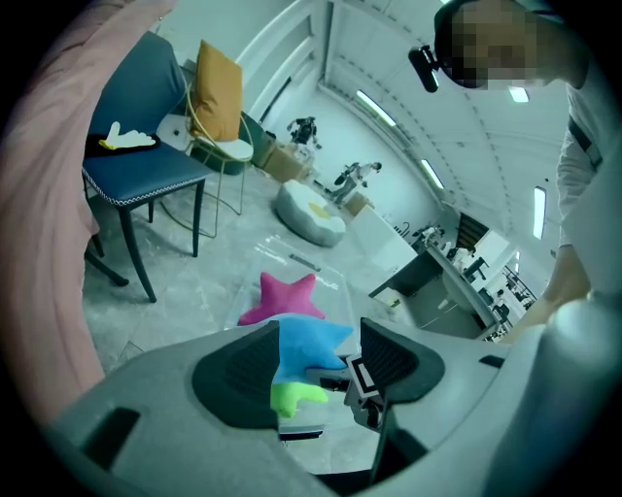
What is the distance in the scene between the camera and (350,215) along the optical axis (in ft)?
12.720

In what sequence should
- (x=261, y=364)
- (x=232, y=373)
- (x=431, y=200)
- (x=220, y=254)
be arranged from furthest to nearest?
(x=431, y=200) → (x=220, y=254) → (x=261, y=364) → (x=232, y=373)

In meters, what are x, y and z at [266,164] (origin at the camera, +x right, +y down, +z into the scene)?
(-0.816, -1.392, 2.143)

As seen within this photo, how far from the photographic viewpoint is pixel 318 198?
6.064 feet

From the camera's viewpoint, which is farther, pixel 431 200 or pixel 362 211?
pixel 431 200

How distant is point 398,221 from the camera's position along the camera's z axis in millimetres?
4896

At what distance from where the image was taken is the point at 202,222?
0.758 m

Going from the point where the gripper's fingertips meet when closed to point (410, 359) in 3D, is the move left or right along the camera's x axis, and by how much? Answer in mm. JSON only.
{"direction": "right", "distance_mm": 31}

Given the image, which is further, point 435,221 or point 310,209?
point 435,221

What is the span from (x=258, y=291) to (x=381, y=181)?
489.7 centimetres

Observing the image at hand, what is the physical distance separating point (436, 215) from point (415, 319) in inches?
217.87

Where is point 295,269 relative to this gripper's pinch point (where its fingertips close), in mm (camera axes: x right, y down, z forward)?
(-107, 43, 586)

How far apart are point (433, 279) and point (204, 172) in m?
1.860

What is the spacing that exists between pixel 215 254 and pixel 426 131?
4.435m

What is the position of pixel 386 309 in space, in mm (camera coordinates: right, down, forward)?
(723, 625, 1388)

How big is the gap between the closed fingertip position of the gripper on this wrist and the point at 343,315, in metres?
0.541

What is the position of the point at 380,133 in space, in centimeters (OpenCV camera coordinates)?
(179.2, -327.4, 331.7)

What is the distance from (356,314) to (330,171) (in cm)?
432.1

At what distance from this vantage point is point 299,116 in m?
3.355

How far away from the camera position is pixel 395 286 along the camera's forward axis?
4.220 ft

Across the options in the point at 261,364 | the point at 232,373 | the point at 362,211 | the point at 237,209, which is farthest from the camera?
the point at 362,211

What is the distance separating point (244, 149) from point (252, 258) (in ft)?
2.189

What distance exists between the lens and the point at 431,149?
271.7cm

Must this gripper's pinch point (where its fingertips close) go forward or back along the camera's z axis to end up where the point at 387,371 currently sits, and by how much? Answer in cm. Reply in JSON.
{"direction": "back", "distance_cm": 5.0}

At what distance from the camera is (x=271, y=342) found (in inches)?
2.92

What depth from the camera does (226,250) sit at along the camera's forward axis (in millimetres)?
749

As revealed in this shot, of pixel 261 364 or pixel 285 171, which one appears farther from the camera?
pixel 285 171
